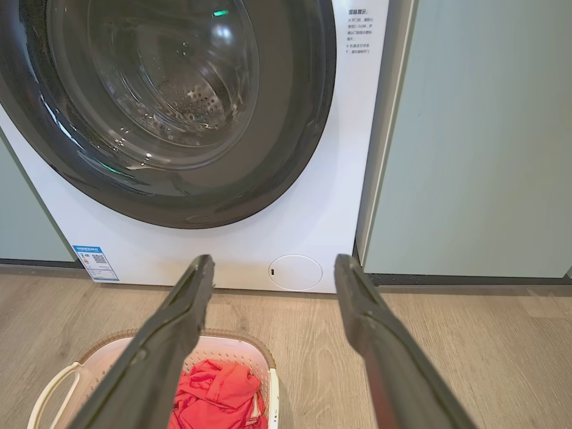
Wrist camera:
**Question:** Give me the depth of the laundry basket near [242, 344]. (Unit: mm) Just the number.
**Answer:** 454

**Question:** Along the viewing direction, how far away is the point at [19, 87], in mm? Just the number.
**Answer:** 399

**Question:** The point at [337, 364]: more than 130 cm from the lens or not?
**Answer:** No

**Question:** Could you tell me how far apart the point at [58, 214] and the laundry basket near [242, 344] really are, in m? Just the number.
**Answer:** 0.45

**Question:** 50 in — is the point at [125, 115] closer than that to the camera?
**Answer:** Yes

